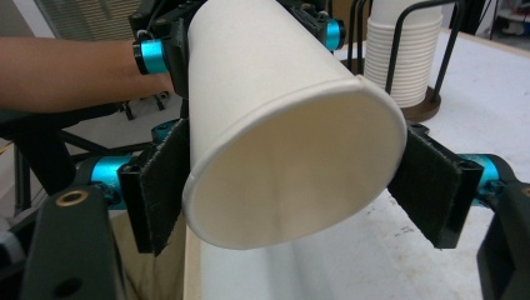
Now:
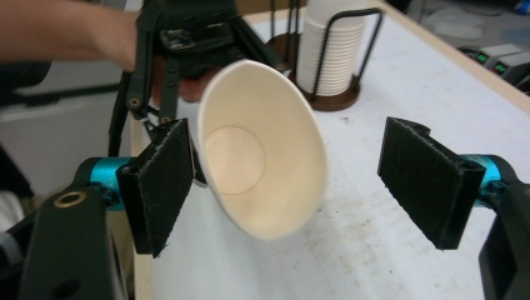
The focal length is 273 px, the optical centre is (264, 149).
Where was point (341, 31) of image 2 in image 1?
[414, 29]
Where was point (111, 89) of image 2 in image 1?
hidden
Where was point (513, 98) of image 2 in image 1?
out of view
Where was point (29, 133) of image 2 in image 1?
hidden
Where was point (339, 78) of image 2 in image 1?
[414, 85]
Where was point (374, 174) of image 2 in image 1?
hidden
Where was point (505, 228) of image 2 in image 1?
on the gripper
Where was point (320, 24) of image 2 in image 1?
[388, 25]
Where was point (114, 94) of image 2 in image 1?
hidden
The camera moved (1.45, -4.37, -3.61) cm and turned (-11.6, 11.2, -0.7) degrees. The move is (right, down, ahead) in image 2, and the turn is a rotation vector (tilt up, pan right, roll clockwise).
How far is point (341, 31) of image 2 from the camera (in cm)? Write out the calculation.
Same point in image 1: (414, 29)
Lens distortion: small
With the camera's turn undone = (414, 29) rotated by (11.6, -11.2, 0.7) degrees = (365, -28)
Shift in y = -28 - 31 = -59 px
Pixels from centre = -28 - 149 = -177 px
Depth = (focal length * move down - pixels from centre * move ahead) / shift = (273 * (-4.37) - (-177) * (-3.61)) / (-59) = (-1193.01 - 638.97) / (-59) = -1831.98 / (-59) = 31.1 cm
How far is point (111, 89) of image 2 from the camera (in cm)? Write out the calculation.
Same point in image 1: hidden, so can't triangulate
Depth by eye ≈ 138.3 cm
